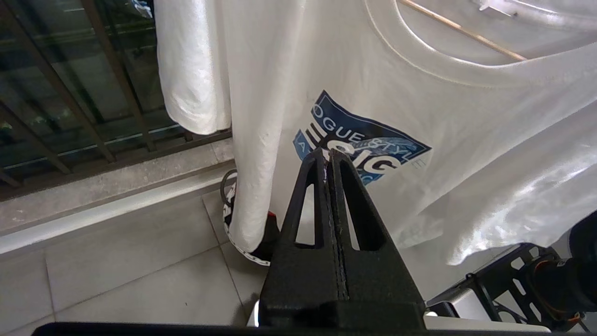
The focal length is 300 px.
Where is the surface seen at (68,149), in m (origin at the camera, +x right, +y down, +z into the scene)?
(-0.645, -0.064, 0.840)

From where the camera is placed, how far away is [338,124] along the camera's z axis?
339 millimetres

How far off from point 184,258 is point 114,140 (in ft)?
1.511

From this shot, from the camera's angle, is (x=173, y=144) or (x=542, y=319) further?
(x=173, y=144)

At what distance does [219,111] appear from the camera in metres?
0.367

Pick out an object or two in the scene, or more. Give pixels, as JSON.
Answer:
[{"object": "garment", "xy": [466, 139]}]

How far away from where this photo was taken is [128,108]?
83.9 centimetres

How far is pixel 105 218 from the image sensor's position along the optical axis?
97.4cm

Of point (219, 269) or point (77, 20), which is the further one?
point (219, 269)

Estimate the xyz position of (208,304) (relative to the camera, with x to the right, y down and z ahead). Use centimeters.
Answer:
(-30.8, 45.5, 103.7)

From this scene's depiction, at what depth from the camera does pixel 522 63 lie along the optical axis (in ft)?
0.701

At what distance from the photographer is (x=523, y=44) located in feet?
0.700

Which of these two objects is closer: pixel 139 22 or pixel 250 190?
pixel 250 190

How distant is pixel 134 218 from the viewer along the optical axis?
1041 millimetres

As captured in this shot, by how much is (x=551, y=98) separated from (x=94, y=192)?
1015 millimetres

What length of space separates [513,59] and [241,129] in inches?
11.27

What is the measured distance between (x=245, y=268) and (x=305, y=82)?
911mm

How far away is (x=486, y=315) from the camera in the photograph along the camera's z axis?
508mm
